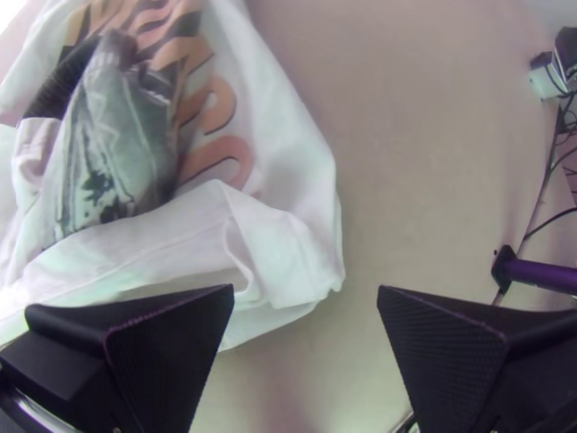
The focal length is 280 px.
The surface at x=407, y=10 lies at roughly 23.4 centimetres from the camera.
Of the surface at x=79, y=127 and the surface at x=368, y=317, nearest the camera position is the surface at x=79, y=127.
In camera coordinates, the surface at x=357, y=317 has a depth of 22.9 centimetres.
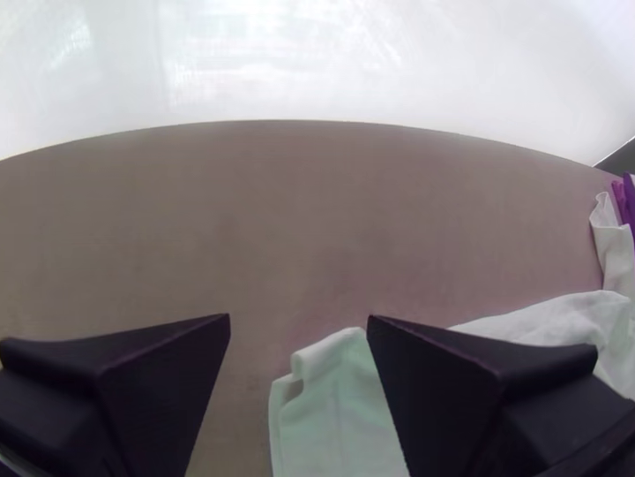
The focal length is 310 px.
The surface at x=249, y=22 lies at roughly 23.8 centimetres from the camera.
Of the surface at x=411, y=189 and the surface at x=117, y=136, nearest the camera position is the surface at x=117, y=136.
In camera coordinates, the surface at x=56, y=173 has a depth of 12.6 centimetres.
